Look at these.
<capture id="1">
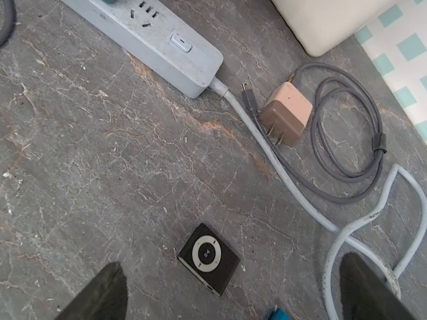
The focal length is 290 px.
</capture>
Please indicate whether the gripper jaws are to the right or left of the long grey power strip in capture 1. right
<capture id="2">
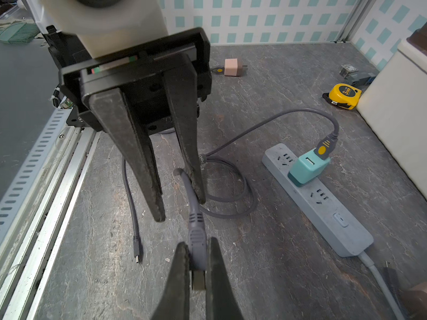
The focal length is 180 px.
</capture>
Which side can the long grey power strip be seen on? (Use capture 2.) right
